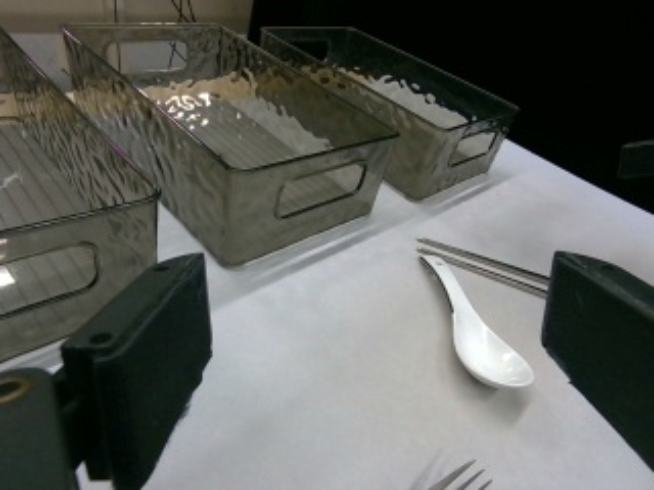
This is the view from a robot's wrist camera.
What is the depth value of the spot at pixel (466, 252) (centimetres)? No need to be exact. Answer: About 37 cm from the camera.
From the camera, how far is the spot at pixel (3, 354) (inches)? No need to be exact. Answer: Looks like 8 in.
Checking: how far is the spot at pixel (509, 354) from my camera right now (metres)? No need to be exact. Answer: Approximately 0.27 m.
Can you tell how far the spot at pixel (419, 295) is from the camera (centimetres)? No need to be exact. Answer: Maybe 32 cm.
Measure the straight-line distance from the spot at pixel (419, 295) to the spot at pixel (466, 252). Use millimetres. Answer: About 80 mm, straight-line.
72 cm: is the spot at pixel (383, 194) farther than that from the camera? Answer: No
